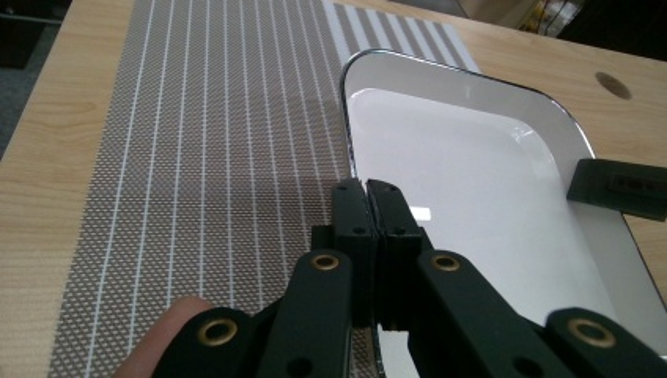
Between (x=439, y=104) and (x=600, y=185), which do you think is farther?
(x=439, y=104)

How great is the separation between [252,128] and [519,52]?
0.340 metres

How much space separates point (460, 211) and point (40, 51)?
131.4cm

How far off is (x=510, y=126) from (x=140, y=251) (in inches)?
8.81

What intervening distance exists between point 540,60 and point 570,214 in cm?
27.2

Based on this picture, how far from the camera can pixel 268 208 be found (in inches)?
7.16

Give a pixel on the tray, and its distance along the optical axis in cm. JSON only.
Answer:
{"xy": [472, 172], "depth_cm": 19.8}

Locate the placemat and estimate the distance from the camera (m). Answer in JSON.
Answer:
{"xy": [195, 158], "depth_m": 0.186}

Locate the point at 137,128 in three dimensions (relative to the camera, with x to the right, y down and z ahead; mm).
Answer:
(-106, -33, 185)

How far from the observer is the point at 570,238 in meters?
0.193

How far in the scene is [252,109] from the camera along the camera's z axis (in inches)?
8.53

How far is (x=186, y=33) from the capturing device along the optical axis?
238mm

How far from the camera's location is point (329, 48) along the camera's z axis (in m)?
0.279

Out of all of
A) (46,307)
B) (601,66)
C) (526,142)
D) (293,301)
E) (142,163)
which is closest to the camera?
(293,301)

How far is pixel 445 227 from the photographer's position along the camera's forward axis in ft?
0.584

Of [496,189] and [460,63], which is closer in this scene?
[496,189]

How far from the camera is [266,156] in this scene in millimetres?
200

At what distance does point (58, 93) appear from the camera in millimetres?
183

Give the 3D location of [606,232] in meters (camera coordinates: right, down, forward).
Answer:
(0.152, 0.024, 0.186)
